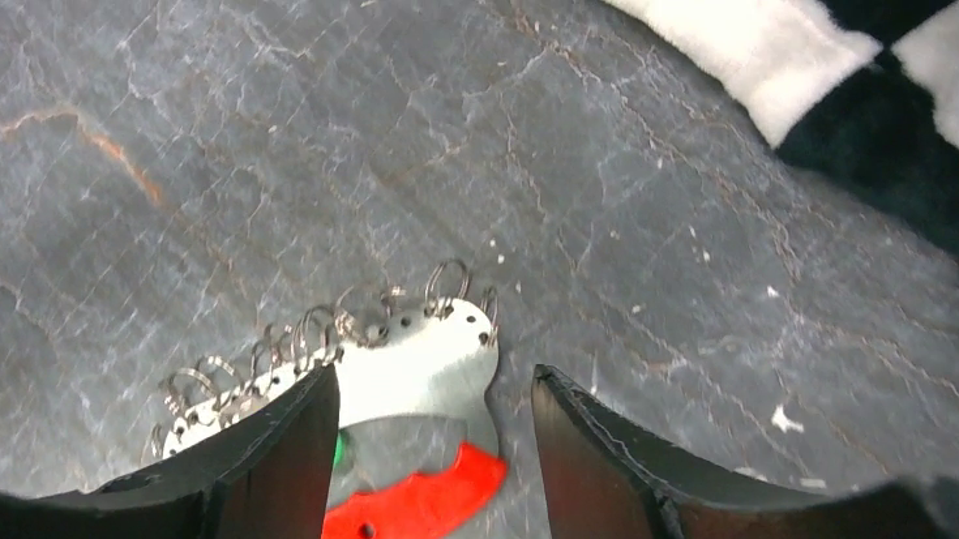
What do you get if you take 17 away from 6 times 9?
37

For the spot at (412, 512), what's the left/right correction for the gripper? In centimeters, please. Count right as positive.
-0.9

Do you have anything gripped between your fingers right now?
No, they look open and empty

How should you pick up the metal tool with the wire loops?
By its handle, avoiding the wire loops

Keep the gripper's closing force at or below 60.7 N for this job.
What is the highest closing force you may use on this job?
60.7 N

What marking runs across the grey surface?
Thin, branching pale and rusty veins

